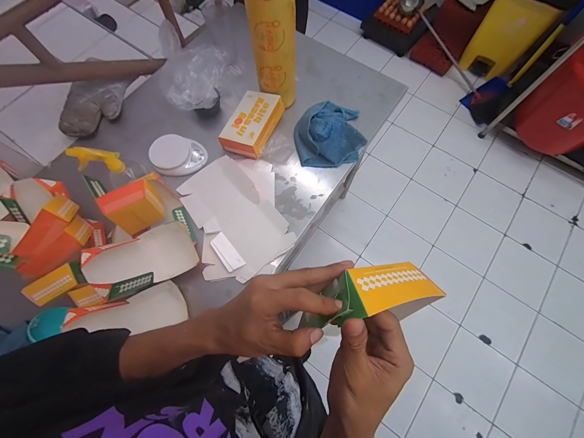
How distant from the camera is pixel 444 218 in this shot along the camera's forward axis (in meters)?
1.510

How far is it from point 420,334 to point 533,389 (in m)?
0.493

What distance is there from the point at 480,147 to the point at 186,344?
6.545 ft

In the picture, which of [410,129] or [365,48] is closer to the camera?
[410,129]

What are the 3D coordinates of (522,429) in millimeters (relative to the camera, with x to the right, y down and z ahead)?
(1032, 943, 1179)

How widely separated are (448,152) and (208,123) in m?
1.514

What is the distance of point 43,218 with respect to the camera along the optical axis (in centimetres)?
48.3

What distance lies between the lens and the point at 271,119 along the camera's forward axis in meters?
0.718

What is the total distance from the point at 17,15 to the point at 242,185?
586mm

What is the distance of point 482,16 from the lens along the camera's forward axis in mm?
1690

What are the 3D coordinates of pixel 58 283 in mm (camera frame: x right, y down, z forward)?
(-472, 130, 530)

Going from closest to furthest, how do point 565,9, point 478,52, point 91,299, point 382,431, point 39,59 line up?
point 91,299
point 39,59
point 382,431
point 565,9
point 478,52

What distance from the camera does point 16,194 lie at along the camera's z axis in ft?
1.737

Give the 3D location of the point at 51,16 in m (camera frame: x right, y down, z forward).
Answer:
(-1.049, -0.884, 1.146)

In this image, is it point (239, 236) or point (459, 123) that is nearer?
point (239, 236)

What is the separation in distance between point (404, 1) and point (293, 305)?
91.09 inches

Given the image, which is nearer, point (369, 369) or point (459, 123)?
point (369, 369)

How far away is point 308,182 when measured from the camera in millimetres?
720

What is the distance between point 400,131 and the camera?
1.715m

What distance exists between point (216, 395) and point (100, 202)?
0.468 metres

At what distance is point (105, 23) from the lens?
57.05 inches

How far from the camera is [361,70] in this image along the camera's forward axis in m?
0.813

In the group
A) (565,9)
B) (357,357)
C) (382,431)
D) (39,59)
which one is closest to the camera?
(357,357)
